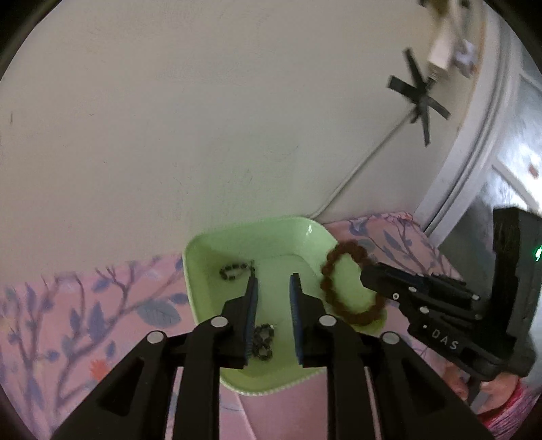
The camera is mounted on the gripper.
From where the picture was taken, the spot at [255, 336] is about 0.182 m away.
From where the picture was taken, the spot at [264, 109] is about 0.162 m away.
From where the picture was taken, the spot at [114, 301] is about 0.178 m away.
From where the picture was taken, the spot at [139, 322] is about 0.170 m away.
